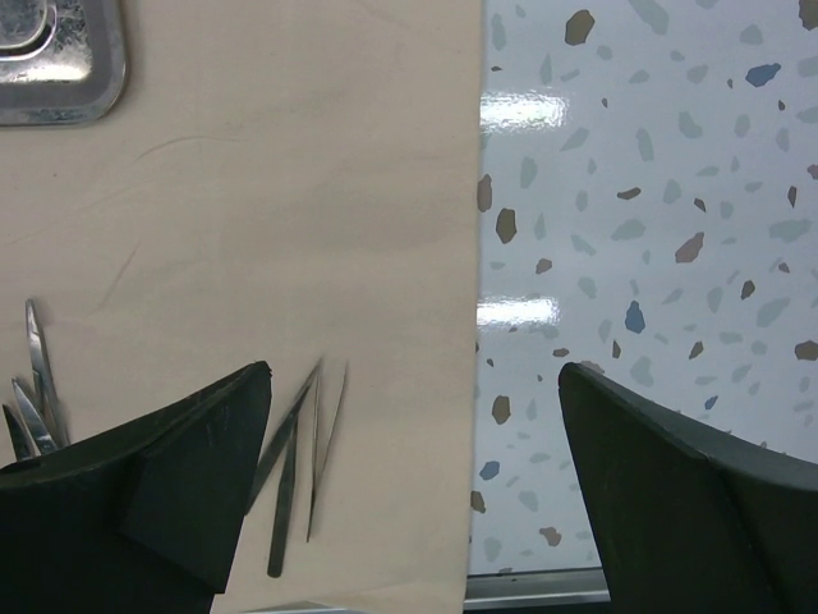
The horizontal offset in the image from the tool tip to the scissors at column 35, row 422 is 24cm left.
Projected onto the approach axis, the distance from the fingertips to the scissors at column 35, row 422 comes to 6cm.
